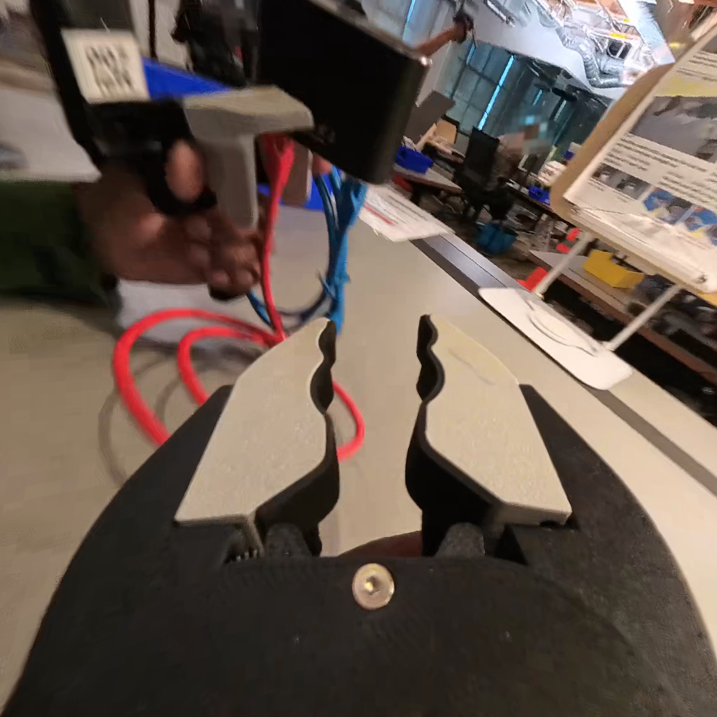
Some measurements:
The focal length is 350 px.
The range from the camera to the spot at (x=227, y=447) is 7.9 cm.
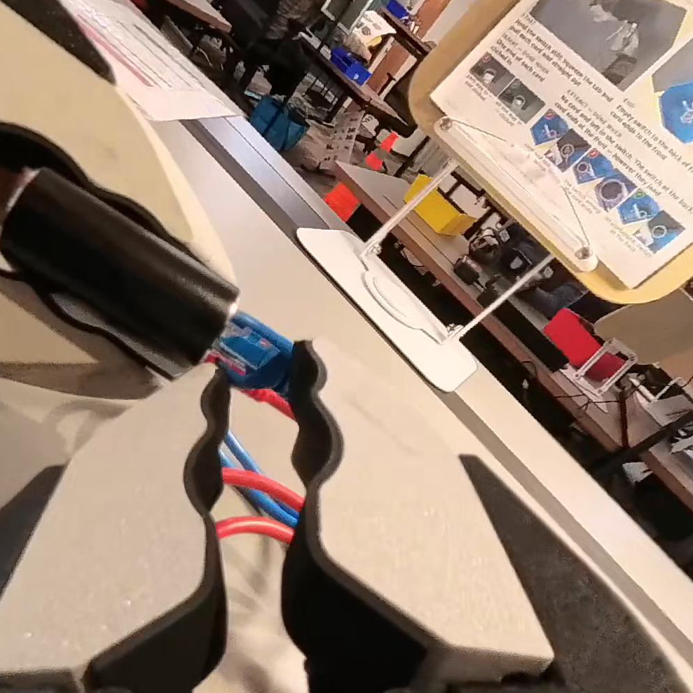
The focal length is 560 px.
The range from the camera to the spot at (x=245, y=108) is 458.5 cm.
